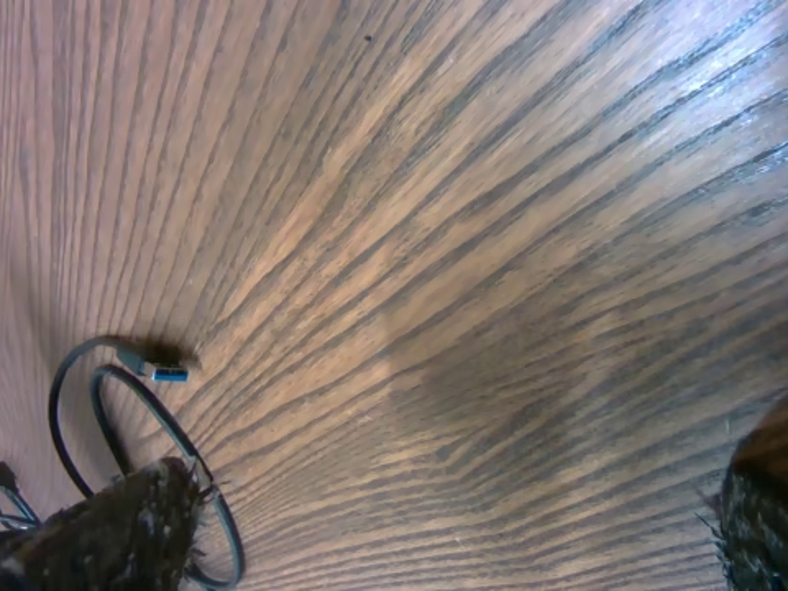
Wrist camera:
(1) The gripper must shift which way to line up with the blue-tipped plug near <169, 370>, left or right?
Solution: Left for the blue-tipped plug near <169, 370>.
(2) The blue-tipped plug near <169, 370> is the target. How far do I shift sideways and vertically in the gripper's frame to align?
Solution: Shift 4.8 inches to the left and 1.8 inches down.
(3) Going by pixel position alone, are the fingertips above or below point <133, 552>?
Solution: In the shot, the fingertips are above point <133, 552>.
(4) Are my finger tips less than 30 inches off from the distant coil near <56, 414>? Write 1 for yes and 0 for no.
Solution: 1
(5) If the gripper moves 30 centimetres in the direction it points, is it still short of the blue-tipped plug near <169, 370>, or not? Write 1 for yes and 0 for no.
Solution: 0
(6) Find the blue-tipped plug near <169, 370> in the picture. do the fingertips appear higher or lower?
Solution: The fingertips are lower in the picture.
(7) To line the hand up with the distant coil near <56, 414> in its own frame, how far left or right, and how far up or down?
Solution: To line the gripper up with the distant coil near <56, 414> in its own frame, it should move 10.7 inches to the left and 5.7 inches down.
